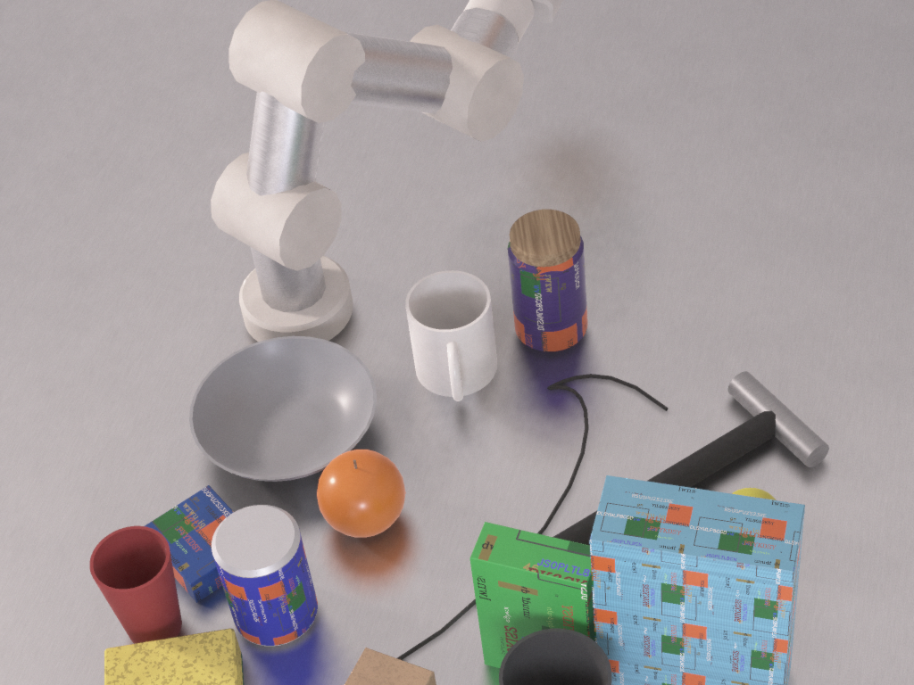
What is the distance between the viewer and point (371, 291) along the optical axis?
1.83m

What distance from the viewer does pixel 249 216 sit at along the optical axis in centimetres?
167.8

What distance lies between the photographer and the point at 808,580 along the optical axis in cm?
154.7

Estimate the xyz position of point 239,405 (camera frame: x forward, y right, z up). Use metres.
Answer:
(1.726, -0.208, -0.060)

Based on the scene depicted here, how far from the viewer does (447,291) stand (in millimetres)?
1726

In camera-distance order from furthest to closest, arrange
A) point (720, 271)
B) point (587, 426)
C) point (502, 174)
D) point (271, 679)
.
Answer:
point (502, 174), point (720, 271), point (587, 426), point (271, 679)

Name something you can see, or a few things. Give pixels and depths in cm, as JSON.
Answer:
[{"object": "box", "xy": [528, 587], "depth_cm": 140.8}]

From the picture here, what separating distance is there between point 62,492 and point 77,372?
0.15 m

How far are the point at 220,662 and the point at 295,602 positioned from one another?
7.9 cm

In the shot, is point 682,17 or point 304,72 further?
point 682,17

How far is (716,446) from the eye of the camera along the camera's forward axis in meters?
1.62

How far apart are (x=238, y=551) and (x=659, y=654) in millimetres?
352

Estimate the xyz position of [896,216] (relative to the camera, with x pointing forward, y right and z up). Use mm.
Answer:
(1835, 447, 128)

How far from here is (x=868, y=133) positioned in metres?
1.92

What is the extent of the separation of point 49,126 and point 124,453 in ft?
1.68

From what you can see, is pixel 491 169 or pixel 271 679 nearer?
pixel 271 679

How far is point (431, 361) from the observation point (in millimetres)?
1693

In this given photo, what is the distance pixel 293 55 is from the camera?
1590 mm
